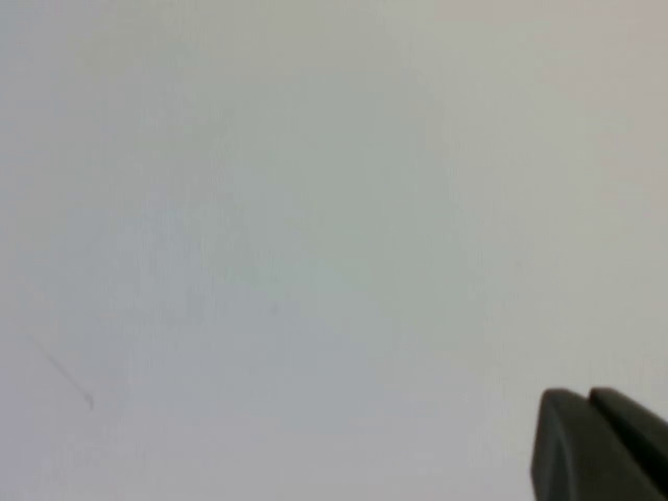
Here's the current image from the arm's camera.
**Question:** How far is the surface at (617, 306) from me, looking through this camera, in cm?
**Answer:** 32.7

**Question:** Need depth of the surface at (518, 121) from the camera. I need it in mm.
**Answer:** 322

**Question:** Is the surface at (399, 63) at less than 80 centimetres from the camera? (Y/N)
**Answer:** Y

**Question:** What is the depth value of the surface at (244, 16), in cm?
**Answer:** 32.6

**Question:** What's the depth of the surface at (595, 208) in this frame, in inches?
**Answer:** 12.7

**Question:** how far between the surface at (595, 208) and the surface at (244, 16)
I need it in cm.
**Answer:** 20.4

